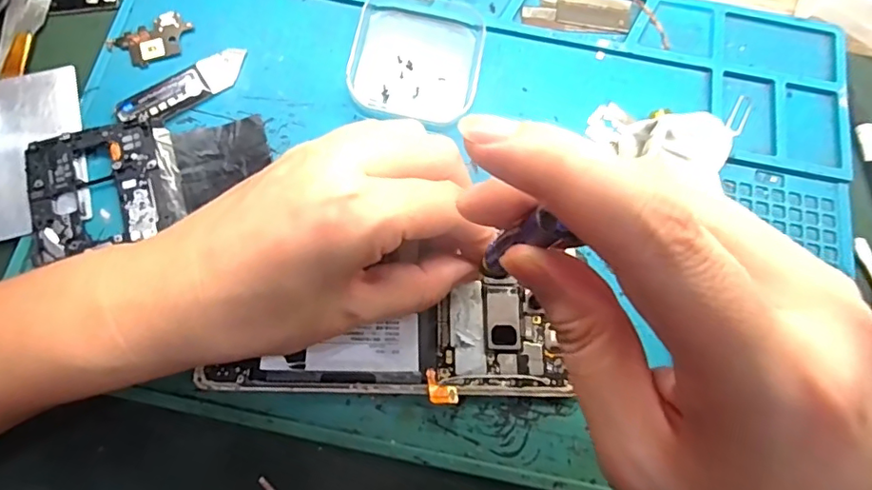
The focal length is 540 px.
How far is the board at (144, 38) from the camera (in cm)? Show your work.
Opposite edges: (107, 44), (193, 26)
Physical size ≈ 4.5 cm
Apparent size = √((193 − 107)² + (44 − 26)²) = 88 px
Depth = focal length × physical size ÷ apparent size = 540 × 4.5 ÷ 88 = 27.6 cm
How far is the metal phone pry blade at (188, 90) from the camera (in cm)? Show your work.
Opposite edges: (116, 118), (246, 56)
Physical size ≈ 7.1 cm
Apparent size = √((246 − 116)² + (118 − 56)²) = 144 px
Depth = focal length × physical size ÷ apparent size = 540 × 7.1 ÷ 144 = 26.6 cm
